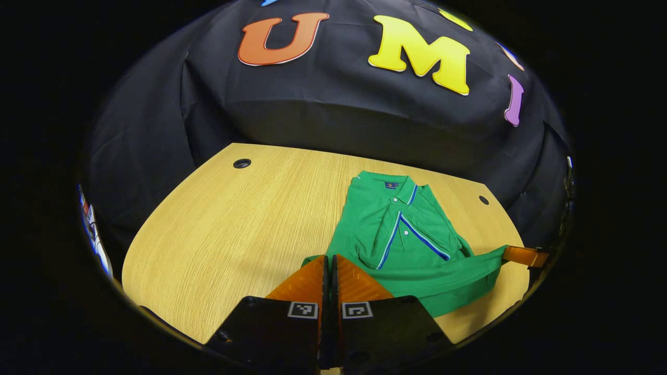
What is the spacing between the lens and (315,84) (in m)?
0.371

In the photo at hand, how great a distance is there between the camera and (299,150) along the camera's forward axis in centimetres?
49.9

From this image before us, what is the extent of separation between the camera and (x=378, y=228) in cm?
27.0

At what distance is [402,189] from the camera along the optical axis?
1.228 feet

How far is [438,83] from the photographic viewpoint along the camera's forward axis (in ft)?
1.022

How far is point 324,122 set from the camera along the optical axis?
445mm

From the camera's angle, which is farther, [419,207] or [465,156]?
[465,156]

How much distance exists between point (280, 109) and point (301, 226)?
0.387m

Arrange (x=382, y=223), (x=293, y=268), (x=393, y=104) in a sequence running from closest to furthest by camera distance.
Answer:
(x=293, y=268), (x=382, y=223), (x=393, y=104)

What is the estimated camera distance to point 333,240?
25.0cm

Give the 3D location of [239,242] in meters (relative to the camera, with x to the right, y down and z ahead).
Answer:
(-0.151, 0.097, 0.228)

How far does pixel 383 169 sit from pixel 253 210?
0.365m

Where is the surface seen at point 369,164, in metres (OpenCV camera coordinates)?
(0.109, -0.086, 0.474)

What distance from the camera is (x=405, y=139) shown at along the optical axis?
455 millimetres

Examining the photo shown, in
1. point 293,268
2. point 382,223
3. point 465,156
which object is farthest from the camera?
point 465,156

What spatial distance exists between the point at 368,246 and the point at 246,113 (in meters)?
0.543

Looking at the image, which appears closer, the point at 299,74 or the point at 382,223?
the point at 382,223

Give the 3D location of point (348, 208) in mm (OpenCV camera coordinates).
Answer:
(30, 38, 312)

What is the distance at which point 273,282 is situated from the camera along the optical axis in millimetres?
188

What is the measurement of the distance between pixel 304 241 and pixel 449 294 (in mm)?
267

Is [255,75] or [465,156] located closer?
[255,75]

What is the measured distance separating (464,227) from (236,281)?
1.544ft

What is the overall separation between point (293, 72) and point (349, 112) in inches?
8.46
